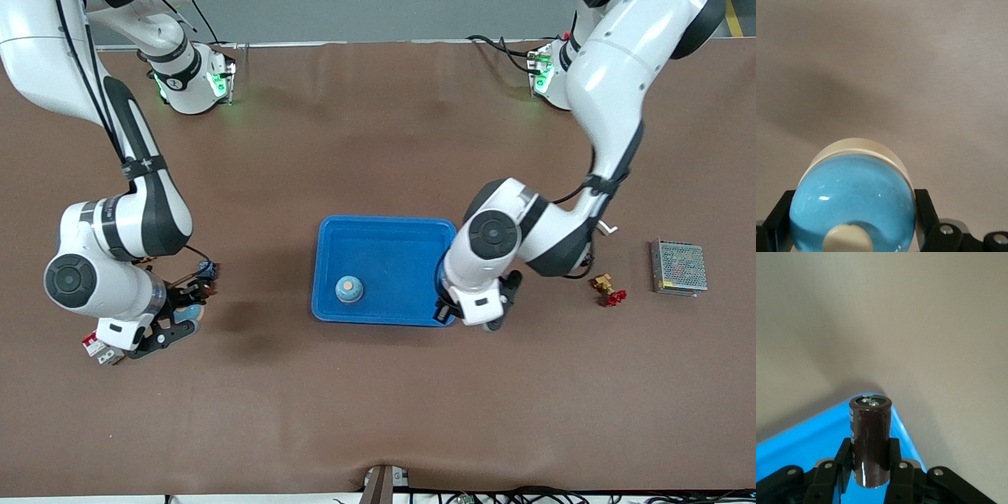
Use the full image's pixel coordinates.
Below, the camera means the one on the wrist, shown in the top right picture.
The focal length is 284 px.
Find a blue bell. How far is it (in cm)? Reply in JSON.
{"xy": [854, 225], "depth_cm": 11.0}
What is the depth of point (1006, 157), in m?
0.28
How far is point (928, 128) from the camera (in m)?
0.27
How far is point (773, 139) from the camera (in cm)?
28.6
